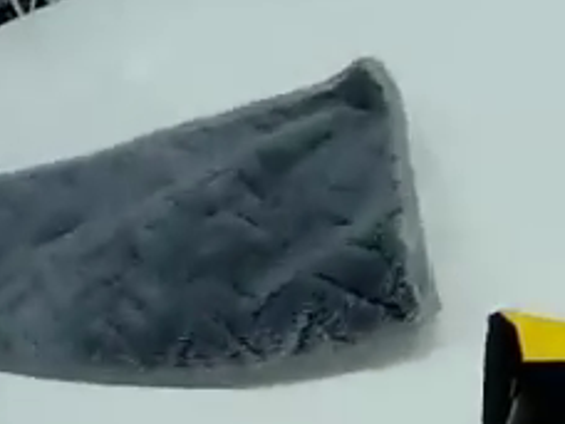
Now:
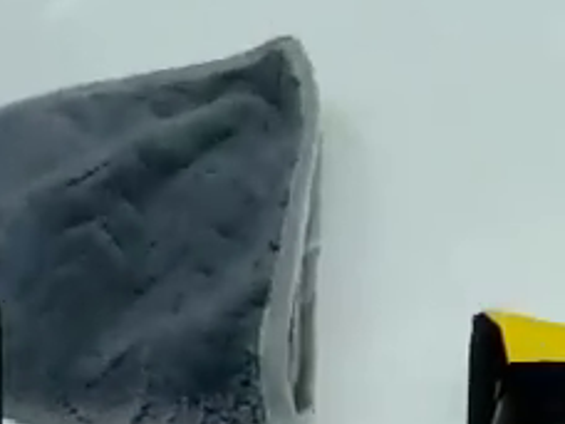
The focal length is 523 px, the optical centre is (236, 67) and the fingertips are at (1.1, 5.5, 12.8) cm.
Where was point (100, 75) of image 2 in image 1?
[198, 115]
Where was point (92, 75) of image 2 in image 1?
[190, 116]
